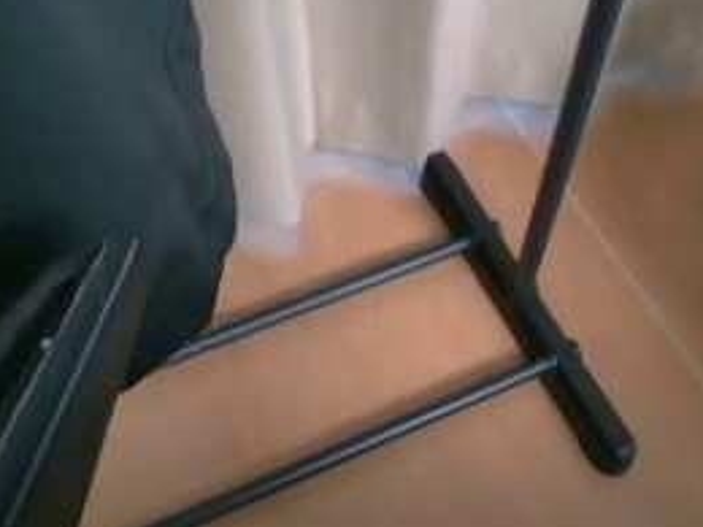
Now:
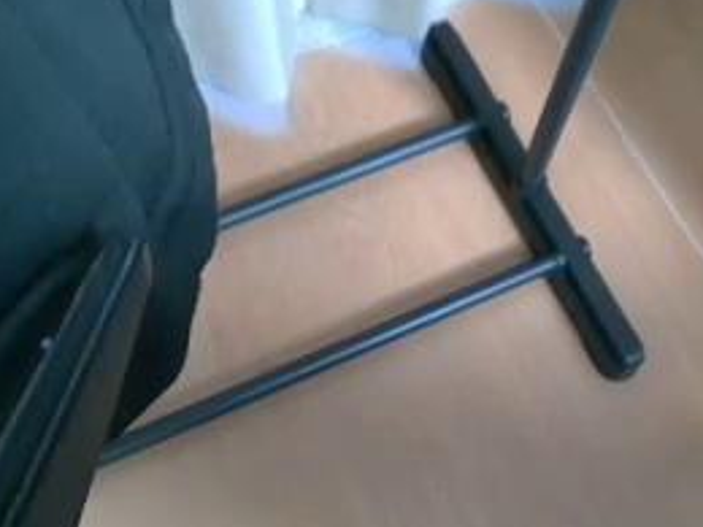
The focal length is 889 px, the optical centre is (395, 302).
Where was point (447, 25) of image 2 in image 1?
[443, 154]
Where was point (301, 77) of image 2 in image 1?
[311, 204]
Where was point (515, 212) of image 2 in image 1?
[509, 320]
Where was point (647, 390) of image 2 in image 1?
[640, 483]
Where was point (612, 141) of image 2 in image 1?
[602, 259]
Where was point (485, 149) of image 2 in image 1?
[481, 264]
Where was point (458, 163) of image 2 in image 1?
[456, 277]
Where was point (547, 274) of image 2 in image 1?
[541, 375]
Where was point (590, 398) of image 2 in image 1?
[585, 493]
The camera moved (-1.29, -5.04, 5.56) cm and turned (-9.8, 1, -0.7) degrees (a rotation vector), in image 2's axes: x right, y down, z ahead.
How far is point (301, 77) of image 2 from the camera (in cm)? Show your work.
In image 1: (311, 204)
Lens distortion: small
With the camera's turn undone = (311, 204) rotated by (9.8, -1, 0.7) degrees = (294, 44)
Parallax in y = 44 − 77 = -33 px
Pixels from centre = 44 − 302 = -258 px
Depth = (focal length × move down − pixels from centre × move ahead) / parallax = (889 × (-5.04) − (-258) × 5.56) / (-33) = (-4480.56 − (-1434.48)) / (-33) = -3046.08 / (-33) = 92.3 cm
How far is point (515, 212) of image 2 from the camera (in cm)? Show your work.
In image 1: (509, 320)
Lens distortion: small
With the camera's turn undone = (509, 320) rotated by (9.8, -1, 0.7) degrees = (495, 168)
Parallax in y = 168 − 212 = -44 px
Pixels from centre = 168 − 302 = -134 px
Depth = (focal length × move down − pixels from centre × move ahead) / parallax = (889 × (-5.04) − (-134) × 5.56) / (-44) = (-4480.56 − (-745.04)) / (-44) = -3735.52 / (-44) = 84.9 cm
